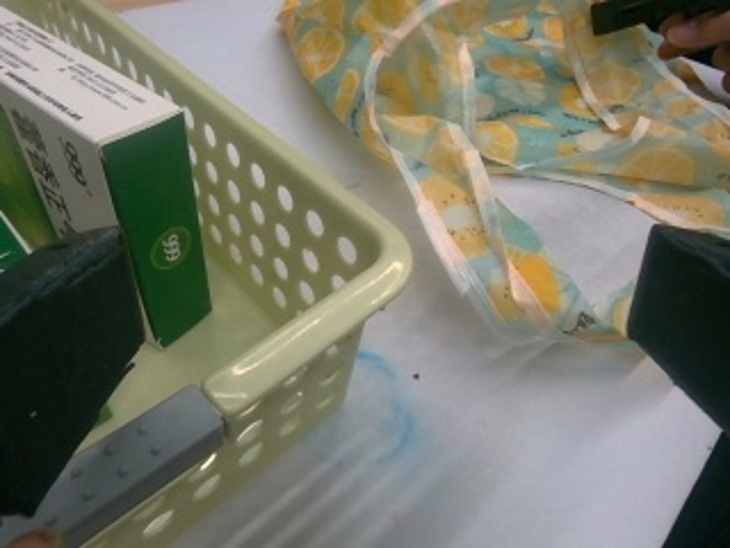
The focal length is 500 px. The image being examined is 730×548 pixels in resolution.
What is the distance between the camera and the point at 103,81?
149mm

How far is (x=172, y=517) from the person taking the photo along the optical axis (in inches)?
5.38

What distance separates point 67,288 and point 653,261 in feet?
0.298

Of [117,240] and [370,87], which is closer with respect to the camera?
[117,240]

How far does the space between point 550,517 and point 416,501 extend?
0.048 m

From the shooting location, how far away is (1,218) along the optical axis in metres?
0.126

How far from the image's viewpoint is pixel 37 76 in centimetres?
14.6

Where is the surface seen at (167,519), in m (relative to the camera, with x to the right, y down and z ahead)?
(-0.054, 0.068, 0.135)

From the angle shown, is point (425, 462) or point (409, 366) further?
point (409, 366)

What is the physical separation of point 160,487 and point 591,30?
16.42 inches

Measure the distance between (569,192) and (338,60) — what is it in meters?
0.163

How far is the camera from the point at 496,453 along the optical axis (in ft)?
0.605

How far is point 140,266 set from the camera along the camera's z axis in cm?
16.1

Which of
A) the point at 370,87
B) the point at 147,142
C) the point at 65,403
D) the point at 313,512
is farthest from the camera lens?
the point at 370,87

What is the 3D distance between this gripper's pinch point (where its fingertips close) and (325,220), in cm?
4.6

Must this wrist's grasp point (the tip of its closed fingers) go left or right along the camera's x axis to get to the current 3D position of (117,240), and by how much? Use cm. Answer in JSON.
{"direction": "left", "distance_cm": 4.4}

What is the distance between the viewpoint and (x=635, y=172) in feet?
1.039

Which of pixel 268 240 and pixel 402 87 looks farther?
pixel 402 87

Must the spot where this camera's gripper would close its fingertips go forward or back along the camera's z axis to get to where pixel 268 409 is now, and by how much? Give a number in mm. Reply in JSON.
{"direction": "forward", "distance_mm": 27}

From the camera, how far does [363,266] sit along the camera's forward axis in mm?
144

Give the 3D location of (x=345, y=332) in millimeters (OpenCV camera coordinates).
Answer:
(-4, 13, 112)

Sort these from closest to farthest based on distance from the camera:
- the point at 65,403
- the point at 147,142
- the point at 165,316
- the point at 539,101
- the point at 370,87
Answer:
the point at 65,403 < the point at 147,142 < the point at 165,316 < the point at 370,87 < the point at 539,101

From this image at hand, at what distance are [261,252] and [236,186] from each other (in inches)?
1.03

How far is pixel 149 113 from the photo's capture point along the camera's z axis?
0.459 feet

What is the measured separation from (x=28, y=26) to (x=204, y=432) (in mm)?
162

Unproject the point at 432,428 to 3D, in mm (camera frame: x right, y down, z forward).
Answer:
(26, 58, 188)

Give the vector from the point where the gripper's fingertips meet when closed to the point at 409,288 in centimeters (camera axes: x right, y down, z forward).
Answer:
(1.7, 1.1, 12.6)
